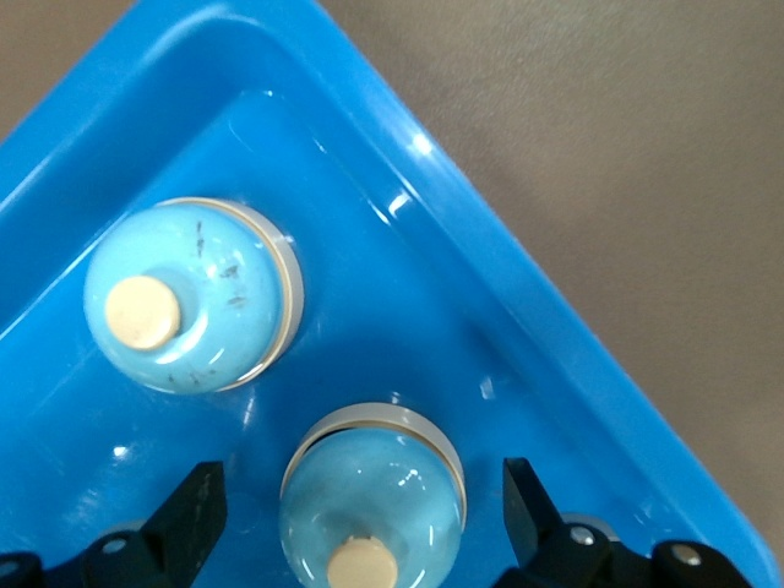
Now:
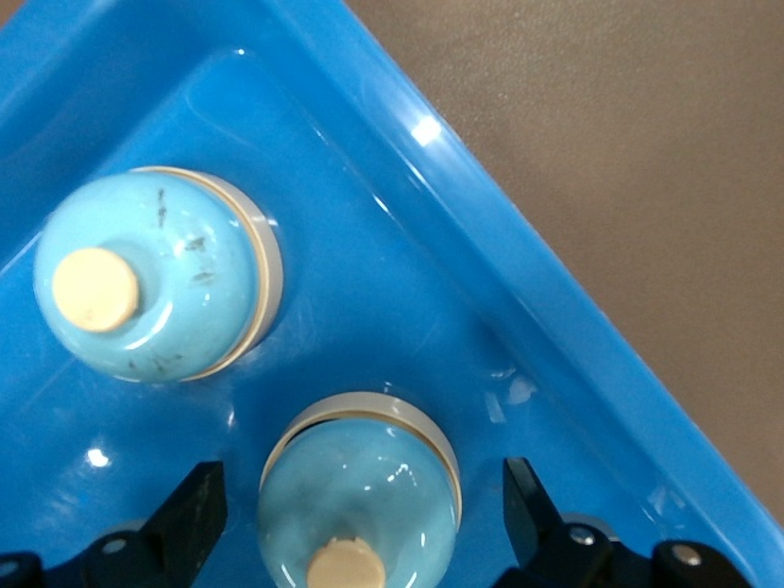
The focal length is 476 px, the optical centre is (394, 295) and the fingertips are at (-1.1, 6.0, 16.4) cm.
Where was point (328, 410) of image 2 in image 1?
[344, 420]
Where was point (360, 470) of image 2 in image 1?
[374, 475]
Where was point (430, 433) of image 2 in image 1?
[436, 439]
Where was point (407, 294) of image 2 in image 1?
[413, 309]
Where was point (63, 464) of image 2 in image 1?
[95, 462]
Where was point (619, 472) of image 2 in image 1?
[609, 475]
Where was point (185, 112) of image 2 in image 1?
[216, 145]
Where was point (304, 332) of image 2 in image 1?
[322, 346]
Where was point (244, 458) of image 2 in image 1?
[266, 462]
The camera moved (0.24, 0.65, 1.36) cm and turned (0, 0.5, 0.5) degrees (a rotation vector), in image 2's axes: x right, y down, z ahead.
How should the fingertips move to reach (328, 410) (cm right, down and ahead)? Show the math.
In image 1: (344, 420)
Lens distortion: small
Corrected for the turn = (344, 420) rotated by (0, -0.5, -0.5) degrees = (341, 421)
Parallax in x = 341 - 328 = 13 px
Pixels from centre = 341 - 394 = -53 px
Depth = (focal length * move right - pixels from centre * move ahead) / parallax = (476 * 0.24 - (-53) * 1.36) / 13 = (114.24 - (-72.08)) / 13 = 186.32 / 13 = 14.3 cm
Right of the camera = (x - centre x) * depth / focal length = (328 - 394) * 14.3 / 476 = -2.0 cm
Down from the camera = (y - centre y) * depth / focal length = (410 - 295) * 14.3 / 476 = 3.5 cm
From the fingertips = (right, down, depth) - fingertips = (-2.0, 3.5, 14.3) - (-1.1, 6.0, 16.4) = (-0.9, -2.5, -2.1) cm
Would closing now pinch that exact spot? no
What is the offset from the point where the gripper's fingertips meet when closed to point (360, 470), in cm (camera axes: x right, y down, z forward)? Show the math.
In image 1: (374, 475)
Lens distortion: small
Corrected for the turn = (374, 475) rotated by (0, -0.5, -0.5) degrees = (371, 475)
Parallax in x = 371 - 360 = 11 px
Pixels from centre = 371 - 394 = -23 px
Depth = (focal length * move right - pixels from centre * move ahead) / parallax = (476 * 0.24 - (-23) * 1.36) / 11 = (114.24 - (-31.28)) / 11 = 145.52 / 11 = 13.2 cm
Right of the camera = (x - centre x) * depth / focal length = (360 - 394) * 13.2 / 476 = -0.9 cm
Down from the camera = (y - centre y) * depth / focal length = (470 - 295) * 13.2 / 476 = 4.9 cm
From the fingertips = (right, down, depth) - fingertips = (-0.9, 4.9, 13.2) - (-1.1, 6.0, 16.4) = (0.2, -1.1, -3.2) cm
Would closing now pinch that exact spot? maybe
